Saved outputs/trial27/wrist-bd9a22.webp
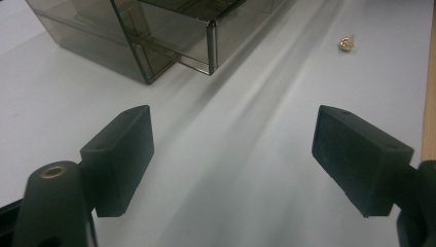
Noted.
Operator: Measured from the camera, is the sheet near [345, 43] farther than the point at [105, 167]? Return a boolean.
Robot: true
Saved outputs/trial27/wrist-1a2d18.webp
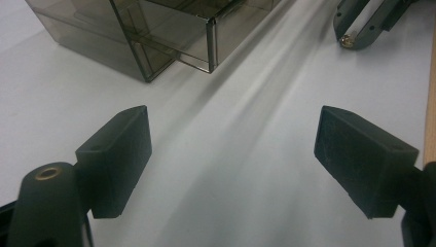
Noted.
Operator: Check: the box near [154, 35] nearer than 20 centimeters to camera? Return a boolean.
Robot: true
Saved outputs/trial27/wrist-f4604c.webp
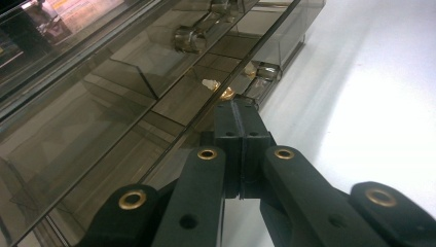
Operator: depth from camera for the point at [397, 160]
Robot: 12.5 centimeters
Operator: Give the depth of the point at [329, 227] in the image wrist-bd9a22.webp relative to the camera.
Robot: 10.5 centimeters
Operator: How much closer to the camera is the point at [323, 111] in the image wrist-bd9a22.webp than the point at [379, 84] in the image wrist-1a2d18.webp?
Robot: 7.3 centimeters
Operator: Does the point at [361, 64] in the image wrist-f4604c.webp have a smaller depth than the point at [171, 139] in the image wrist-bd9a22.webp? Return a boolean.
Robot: false
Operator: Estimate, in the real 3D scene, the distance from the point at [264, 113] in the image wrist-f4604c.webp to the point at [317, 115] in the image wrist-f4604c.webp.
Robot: 3.7 centimeters
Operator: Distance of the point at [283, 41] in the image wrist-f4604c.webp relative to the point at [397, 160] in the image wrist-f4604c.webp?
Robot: 10.7 centimeters
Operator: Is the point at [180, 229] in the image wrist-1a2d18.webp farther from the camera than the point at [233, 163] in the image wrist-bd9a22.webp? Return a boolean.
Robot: false
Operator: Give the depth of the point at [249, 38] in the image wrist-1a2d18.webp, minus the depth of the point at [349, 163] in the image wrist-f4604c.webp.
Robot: 7.4 centimeters
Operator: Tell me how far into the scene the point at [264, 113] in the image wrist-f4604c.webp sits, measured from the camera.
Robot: 17.0 centimeters
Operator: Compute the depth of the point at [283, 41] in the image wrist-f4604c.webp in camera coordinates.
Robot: 16.8 centimeters
